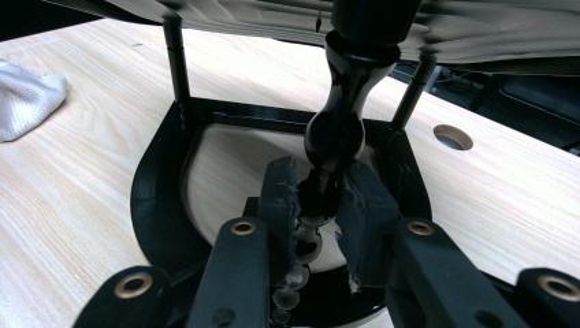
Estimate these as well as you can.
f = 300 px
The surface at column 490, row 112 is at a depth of 1654 mm.
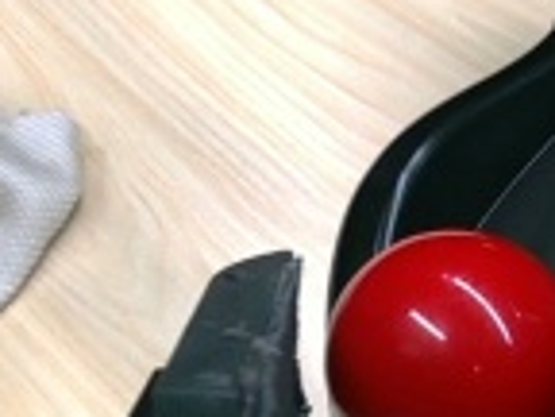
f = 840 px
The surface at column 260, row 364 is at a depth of 79 mm.
